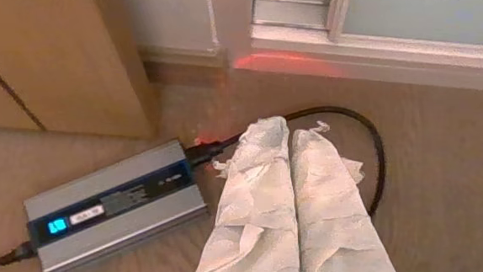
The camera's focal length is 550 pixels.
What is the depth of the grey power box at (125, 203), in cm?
69.6
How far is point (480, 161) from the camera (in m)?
0.77
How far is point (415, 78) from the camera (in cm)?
80.3
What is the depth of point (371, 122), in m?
0.79
